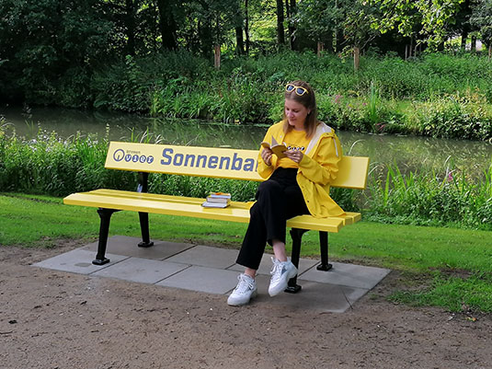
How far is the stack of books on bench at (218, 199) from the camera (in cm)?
519.5
